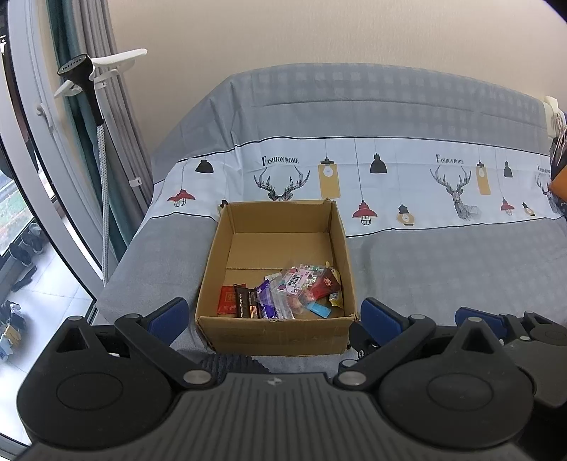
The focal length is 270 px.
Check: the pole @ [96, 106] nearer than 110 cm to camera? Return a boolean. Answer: true
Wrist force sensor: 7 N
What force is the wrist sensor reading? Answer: 7 N
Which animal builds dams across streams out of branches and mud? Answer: Beavers build dams out of branches and mud.
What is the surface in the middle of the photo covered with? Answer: It is covered with a grey cloth that has a white band printed with deer heads and lamps.
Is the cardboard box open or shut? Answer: The cardboard box is open.
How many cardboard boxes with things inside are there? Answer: One
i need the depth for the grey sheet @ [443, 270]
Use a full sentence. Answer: The distance from the camera to the grey sheet @ [443, 270] comes out to 60.4 cm.
